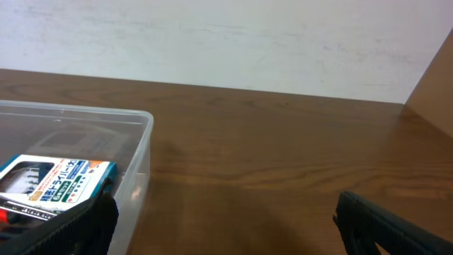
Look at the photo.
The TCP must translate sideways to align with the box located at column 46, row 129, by 23 cm to the left.
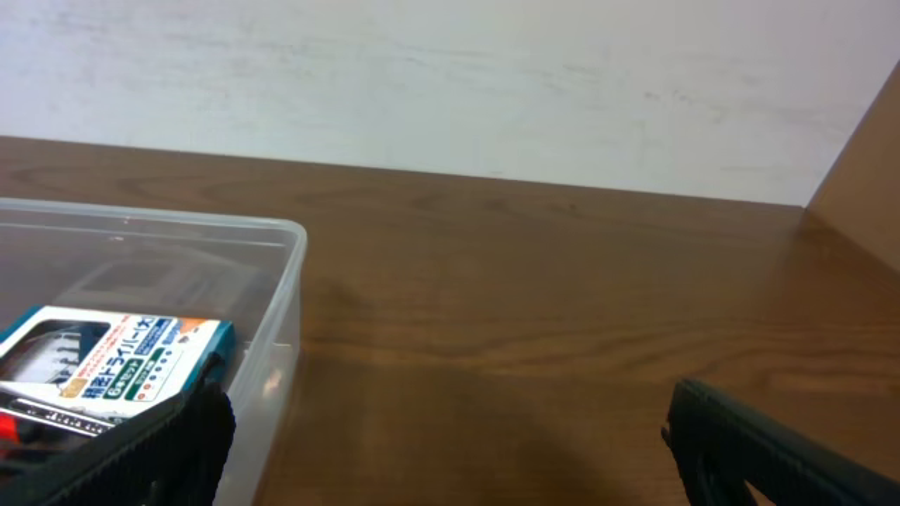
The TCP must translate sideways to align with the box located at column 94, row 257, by 23 cm to the left.
